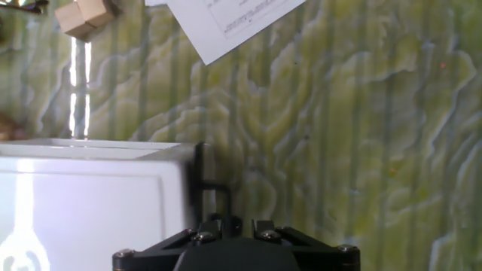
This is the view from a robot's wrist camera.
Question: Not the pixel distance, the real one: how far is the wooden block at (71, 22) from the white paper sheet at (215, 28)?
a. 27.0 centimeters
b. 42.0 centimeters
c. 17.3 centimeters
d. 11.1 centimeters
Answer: c

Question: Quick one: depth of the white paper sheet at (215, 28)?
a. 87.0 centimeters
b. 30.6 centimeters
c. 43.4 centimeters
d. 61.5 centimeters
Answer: c

